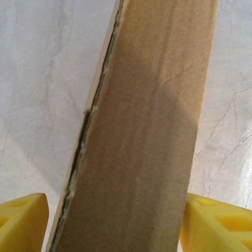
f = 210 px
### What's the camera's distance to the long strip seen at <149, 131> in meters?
0.074

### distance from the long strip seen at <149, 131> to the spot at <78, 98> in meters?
0.169

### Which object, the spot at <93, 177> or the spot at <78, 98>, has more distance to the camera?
spot at <78, 98>

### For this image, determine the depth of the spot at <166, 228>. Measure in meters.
0.070

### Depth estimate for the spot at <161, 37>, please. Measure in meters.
0.081

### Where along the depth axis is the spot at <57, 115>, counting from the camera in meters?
0.224

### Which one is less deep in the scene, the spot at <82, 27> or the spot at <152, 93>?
spot at <152, 93>

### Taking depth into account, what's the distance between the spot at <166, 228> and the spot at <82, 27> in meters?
0.244

